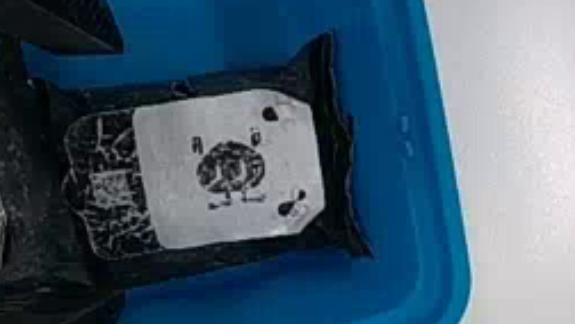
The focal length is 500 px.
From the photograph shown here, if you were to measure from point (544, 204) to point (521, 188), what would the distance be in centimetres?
1.5

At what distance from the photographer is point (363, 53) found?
0.175 metres

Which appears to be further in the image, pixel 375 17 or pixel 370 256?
pixel 370 256

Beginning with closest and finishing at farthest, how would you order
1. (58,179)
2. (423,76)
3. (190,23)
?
(423,76) → (58,179) → (190,23)

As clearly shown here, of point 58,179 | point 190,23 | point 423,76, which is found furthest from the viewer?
point 190,23

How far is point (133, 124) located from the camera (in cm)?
18.2

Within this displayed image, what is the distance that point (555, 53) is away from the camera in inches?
9.75

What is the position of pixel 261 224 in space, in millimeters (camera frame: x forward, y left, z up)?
(189, 10, -24)

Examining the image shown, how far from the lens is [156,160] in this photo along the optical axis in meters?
0.184

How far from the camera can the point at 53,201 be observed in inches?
7.08

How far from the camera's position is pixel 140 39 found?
8.51 inches

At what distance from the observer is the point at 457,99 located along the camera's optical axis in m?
0.240

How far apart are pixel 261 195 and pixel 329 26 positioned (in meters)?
0.071

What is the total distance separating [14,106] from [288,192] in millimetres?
101

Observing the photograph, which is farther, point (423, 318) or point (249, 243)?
point (249, 243)

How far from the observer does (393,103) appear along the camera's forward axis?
0.534ft

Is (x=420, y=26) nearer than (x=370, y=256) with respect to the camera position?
Yes

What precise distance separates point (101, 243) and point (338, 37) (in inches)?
4.71

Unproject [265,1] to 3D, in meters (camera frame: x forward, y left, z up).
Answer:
(0.222, 0.010, 0.072)

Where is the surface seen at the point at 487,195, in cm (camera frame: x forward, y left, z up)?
(24.1, -9.8, -1.6)

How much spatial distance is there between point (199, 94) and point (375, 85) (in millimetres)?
64

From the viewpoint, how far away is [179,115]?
18.3 cm

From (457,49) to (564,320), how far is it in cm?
14.7
